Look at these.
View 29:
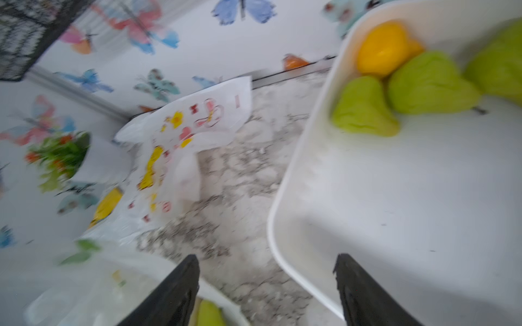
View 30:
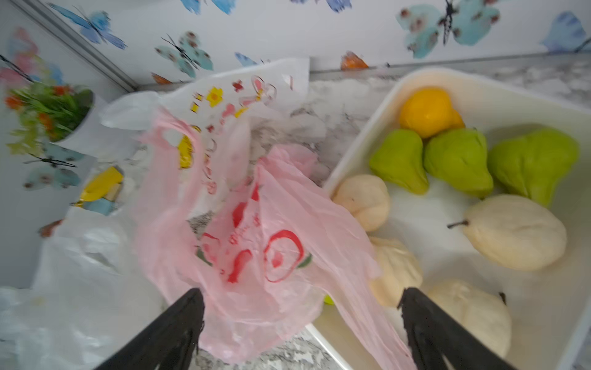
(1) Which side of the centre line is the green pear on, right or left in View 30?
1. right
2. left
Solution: 1. right
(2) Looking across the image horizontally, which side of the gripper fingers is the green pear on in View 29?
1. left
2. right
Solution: 2. right
